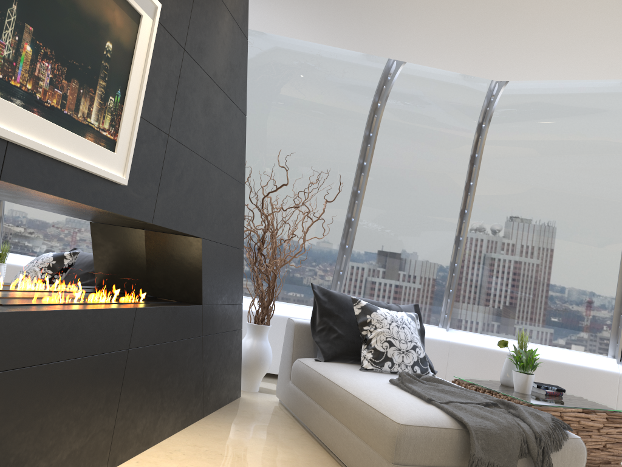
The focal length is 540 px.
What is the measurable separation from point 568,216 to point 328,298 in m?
2.82

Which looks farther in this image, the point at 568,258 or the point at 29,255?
the point at 568,258

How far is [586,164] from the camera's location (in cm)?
529

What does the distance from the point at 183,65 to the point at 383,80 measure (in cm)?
303

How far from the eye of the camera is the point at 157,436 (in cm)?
295

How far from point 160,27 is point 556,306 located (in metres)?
4.83

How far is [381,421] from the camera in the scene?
106 inches

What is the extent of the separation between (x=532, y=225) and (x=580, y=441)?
308 cm

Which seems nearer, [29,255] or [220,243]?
[29,255]

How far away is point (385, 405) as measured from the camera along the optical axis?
2.82m

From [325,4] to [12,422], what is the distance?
3.12 m

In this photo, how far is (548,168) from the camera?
17.9ft

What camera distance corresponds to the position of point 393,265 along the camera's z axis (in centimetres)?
592

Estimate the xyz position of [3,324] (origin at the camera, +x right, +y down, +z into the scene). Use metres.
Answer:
(-0.98, 0.29, 1.72)

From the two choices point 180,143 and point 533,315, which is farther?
point 533,315

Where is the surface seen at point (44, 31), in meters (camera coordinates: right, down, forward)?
(-0.85, -0.64, 1.71)

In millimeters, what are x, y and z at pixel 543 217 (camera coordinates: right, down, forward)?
(2390, -159, 5526)

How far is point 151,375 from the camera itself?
9.11 ft

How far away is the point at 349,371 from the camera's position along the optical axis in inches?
144

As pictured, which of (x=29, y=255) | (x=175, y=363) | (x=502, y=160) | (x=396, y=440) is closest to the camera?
(x=29, y=255)

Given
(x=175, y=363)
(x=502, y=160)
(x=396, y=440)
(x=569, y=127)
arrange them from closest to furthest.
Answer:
(x=396, y=440), (x=175, y=363), (x=569, y=127), (x=502, y=160)

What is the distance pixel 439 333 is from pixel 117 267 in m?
3.76

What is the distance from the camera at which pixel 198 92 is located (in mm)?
2864
